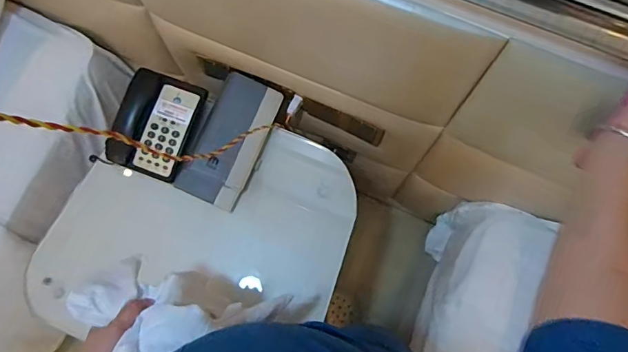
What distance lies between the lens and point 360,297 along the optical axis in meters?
1.44

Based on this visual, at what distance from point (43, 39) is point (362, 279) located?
1092 millimetres

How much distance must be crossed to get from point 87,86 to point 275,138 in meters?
0.50

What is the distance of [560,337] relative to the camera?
39.7 centimetres

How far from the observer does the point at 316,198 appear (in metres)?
0.98

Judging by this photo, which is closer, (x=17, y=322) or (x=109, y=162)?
(x=109, y=162)

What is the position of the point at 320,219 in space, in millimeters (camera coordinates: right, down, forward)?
(13, 90, 973)

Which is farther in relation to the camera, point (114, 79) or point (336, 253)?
point (114, 79)

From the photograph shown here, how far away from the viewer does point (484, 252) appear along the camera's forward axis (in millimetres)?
963

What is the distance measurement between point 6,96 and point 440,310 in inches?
42.91

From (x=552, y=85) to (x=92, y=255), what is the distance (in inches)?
36.39

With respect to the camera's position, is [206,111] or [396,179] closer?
[206,111]

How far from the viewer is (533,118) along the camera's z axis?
0.80 meters

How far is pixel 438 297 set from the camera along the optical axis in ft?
3.43

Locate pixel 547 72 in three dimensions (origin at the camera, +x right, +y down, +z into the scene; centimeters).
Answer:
(37.9, -16.8, 75.8)

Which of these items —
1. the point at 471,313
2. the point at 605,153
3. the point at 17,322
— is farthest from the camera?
the point at 17,322

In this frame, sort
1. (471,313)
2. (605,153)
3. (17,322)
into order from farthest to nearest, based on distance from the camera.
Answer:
(17,322), (471,313), (605,153)

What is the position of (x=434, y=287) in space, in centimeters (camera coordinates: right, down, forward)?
(28.3, 26.2, 109.6)

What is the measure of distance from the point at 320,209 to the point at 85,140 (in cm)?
60.9

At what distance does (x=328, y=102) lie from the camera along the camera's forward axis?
101.5cm

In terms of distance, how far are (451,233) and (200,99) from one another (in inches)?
27.21

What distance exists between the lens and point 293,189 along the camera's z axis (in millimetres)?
988

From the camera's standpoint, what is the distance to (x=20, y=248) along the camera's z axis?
1104 mm
